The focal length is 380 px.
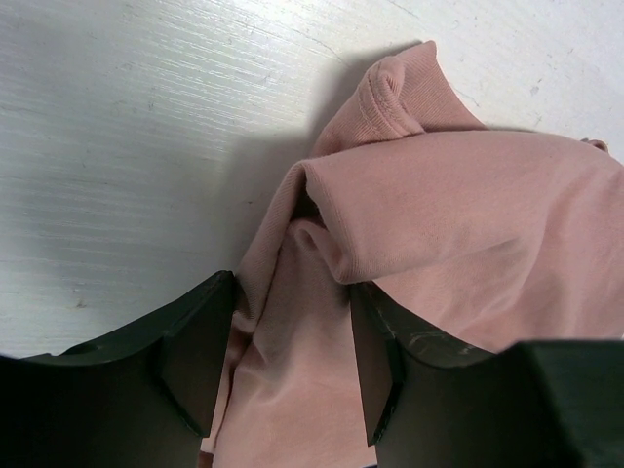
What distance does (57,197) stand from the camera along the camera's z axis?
119mm

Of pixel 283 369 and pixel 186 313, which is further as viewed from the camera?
pixel 283 369

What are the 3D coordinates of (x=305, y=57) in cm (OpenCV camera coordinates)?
(0.0, -5.9, 12.4)

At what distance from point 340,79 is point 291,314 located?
0.286 feet

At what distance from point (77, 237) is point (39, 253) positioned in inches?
0.51

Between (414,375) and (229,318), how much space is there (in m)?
0.090

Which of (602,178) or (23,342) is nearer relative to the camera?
(23,342)

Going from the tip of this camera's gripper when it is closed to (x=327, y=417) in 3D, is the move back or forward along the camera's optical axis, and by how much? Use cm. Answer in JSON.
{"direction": "forward", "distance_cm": 4.5}

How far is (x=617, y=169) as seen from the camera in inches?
7.73

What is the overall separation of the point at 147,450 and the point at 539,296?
0.701 feet

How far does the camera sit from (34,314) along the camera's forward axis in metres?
0.138

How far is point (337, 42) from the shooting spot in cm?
12.5

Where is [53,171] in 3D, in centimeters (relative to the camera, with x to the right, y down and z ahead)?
(-7.6, -2.0, 11.4)

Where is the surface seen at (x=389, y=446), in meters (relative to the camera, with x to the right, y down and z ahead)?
(0.018, 0.045, 0.082)

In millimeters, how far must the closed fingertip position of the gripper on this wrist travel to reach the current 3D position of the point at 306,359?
37

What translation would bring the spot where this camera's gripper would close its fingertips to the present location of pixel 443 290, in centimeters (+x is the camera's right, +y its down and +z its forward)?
(7.1, 0.8, 3.2)

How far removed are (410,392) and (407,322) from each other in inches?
1.20

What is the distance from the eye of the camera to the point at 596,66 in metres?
0.176

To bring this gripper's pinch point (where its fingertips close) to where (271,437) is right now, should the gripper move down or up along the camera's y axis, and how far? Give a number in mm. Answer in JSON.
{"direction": "down", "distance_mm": 80}

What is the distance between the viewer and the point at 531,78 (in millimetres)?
165

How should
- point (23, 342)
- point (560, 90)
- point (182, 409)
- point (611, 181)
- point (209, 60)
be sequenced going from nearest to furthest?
point (182, 409) → point (209, 60) → point (23, 342) → point (560, 90) → point (611, 181)

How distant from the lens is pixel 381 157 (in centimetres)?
12.4

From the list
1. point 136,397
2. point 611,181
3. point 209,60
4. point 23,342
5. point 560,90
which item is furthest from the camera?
point 611,181

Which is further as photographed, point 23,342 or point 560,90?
point 560,90

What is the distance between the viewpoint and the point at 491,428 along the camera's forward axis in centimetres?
4.2

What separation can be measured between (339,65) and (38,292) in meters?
0.132

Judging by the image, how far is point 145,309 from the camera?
0.511 feet
